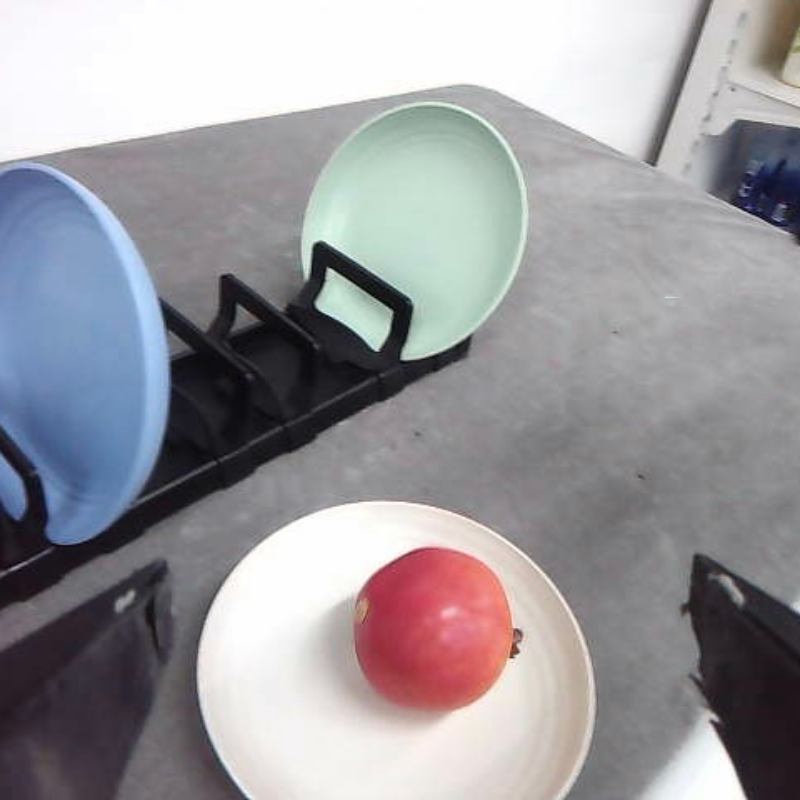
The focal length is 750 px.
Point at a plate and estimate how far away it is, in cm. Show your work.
Location: (299, 725)
Endpoints: (199, 650), (585, 650)
Size in the image = 585 - 199 = 386 px
Actual size ≈ 20.5 cm
Distance from the camera = focal length * actual size / size in the image = 750 * 20.5 / 386 = 39.8 cm
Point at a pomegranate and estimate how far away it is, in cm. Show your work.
Location: (435, 637)
Endpoints: (402, 555), (463, 706)
Size in the image = sqrt((463 - 402)^2 + (706 - 555)^2) = 163 px
Actual size ≈ 7.7 cm
Distance from the camera = focal length * actual size / size in the image = 750 * 7.7 / 163 = 35.4 cm
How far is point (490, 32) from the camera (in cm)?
124.6
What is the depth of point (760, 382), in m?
0.685
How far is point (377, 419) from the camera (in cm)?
56.5
